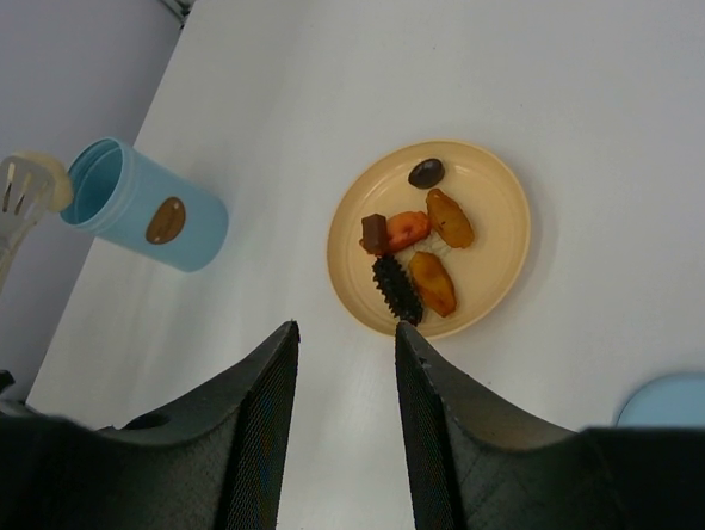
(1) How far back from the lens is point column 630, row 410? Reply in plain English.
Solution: 326 mm, roughly.
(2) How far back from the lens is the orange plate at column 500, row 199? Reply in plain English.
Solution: 426 mm, roughly.
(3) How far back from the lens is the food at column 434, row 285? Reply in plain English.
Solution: 416 mm, roughly.
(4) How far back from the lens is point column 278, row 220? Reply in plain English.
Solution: 554 mm, roughly.
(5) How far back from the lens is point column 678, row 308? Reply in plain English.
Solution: 342 mm, roughly.
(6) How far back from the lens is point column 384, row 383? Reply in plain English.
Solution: 430 mm, roughly.
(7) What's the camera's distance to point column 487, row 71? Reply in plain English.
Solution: Roughly 484 mm.
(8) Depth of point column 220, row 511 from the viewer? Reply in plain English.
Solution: Looks like 60 mm.
